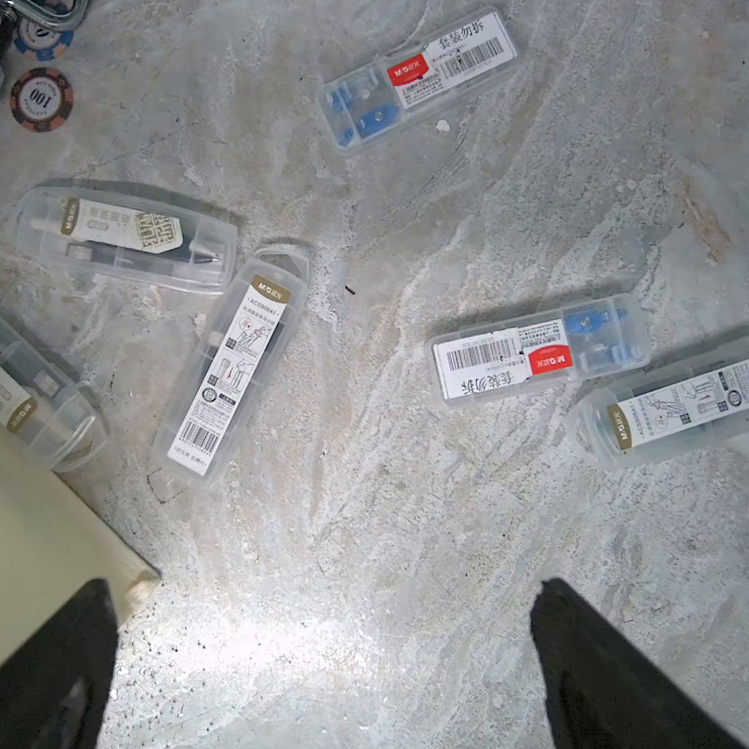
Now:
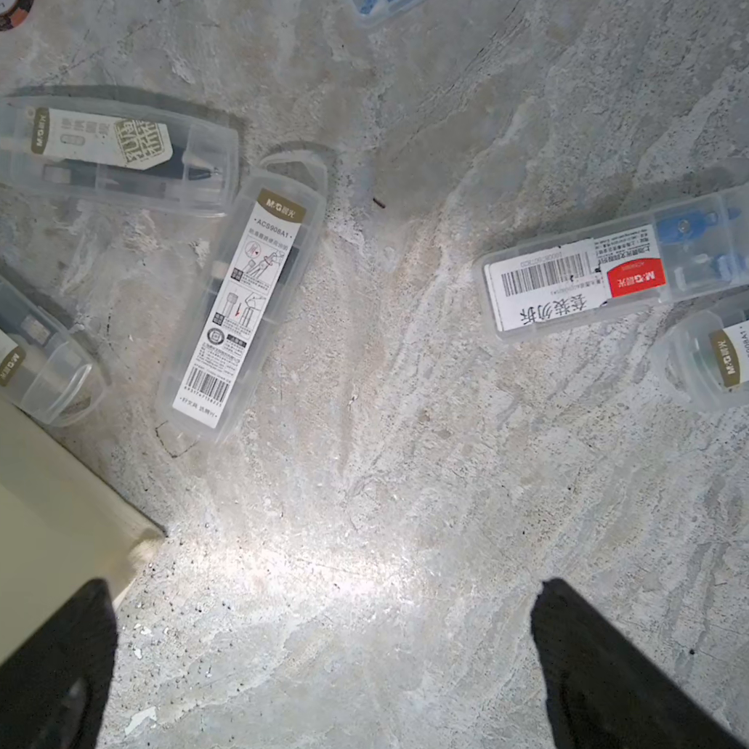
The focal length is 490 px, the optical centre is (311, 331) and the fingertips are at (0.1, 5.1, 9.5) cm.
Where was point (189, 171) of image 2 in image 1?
[195, 256]
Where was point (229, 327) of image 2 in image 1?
[222, 387]
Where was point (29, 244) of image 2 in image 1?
[46, 309]
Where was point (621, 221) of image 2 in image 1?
[539, 315]
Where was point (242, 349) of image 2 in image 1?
[231, 406]
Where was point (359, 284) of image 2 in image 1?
[332, 355]
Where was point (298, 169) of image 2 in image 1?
[285, 260]
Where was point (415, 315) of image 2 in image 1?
[378, 383]
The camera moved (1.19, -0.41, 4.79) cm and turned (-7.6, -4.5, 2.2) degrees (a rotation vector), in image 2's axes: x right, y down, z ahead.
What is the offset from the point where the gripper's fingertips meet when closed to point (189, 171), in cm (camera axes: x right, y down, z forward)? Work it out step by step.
Same point in image 1: (195, 256)
Lens distortion: small
Without the rotation = (195, 256) rotated by (7.6, 4.5, -2.2) degrees = (228, 193)
Shift in x = 228 − 189 = 39 px
Pixels from centre = 228 − 311 = -83 px
Depth = (focal length × move right − pixels from centre × move ahead) ÷ shift = (490 × 1.19 − (-83) × 4.79) ÷ 39 = (583.1 − (-397.57)) ÷ 39 = 980.67 ÷ 39 = 25.1 cm
Right of the camera ≈ -6.2 cm
Down from the camera ≈ -7.7 cm
From the fingertips = (right, down, depth) − fingertips = (-6.2, -7.7, 25.1) − (0.1, 5.1, 9.5) = (-6.3, -12.8, 15.6) cm
Is that point where the fingertips would close? no
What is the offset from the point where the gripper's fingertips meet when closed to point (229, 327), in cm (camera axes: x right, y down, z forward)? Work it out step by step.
Same point in image 1: (222, 387)
Lens distortion: small
Without the rotation = (222, 387) rotated by (7.6, 4.5, -2.2) degrees = (263, 324)
Shift in x = 263 − 229 = 34 px
Pixels from centre = 263 − 311 = -48 px
Depth = (focal length × move right − pixels from centre × move ahead) ÷ shift = (490 × 1.19 − (-48) × 4.79) ÷ 34 = (583.1 − (-229.92)) ÷ 34 = 813.02 ÷ 34 = 23.9 cm
Right of the camera = (x − centre x) × depth ÷ focal length = (229 − 311) × 23.9 ÷ 490 = -4.0 cm
Down from the camera = (y − centre y) × depth ÷ focal length = (327 − 331) × 23.9 ÷ 490 = -0.2 cm
From the fingertips = (right, down, depth) − fingertips = (-4.0, -0.2, 23.9) − (0.1, 5.1, 9.5) = (-4.1, -5.3, 14.4) cm
Is that point where the fingertips would close? no
